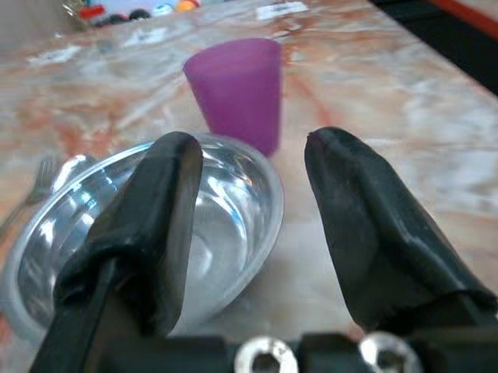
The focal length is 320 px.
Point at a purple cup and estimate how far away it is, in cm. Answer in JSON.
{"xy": [234, 75], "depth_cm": 21.4}
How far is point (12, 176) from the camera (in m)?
0.301
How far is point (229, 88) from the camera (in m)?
0.217
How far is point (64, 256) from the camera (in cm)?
17.9
